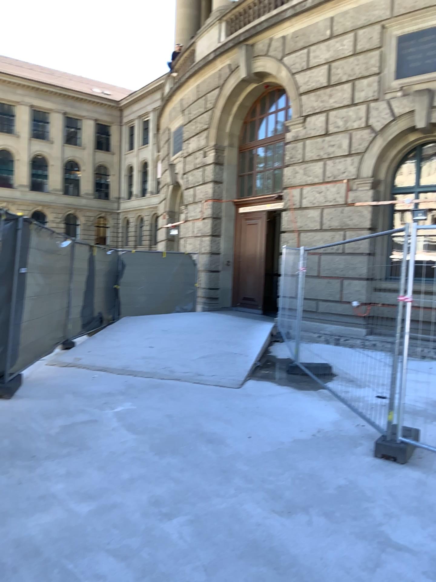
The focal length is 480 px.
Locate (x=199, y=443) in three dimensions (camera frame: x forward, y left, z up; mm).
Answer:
(4113, 163, -1310)

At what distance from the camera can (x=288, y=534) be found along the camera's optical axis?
9.04 feet

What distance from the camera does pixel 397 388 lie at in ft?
13.5

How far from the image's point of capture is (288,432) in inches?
180

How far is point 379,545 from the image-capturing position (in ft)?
8.85

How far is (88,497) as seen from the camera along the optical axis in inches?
120

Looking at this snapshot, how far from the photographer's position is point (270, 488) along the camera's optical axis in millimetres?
3332

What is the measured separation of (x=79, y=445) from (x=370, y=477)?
229 cm

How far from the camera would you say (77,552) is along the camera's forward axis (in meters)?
2.47

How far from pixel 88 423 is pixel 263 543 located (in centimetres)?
235

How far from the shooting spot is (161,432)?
4.34 m

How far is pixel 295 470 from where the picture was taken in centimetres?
367

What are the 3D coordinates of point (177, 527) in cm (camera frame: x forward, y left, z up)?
(275, 24, -136)

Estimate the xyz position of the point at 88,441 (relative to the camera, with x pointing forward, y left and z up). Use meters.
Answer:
(4.02, 1.09, -1.26)
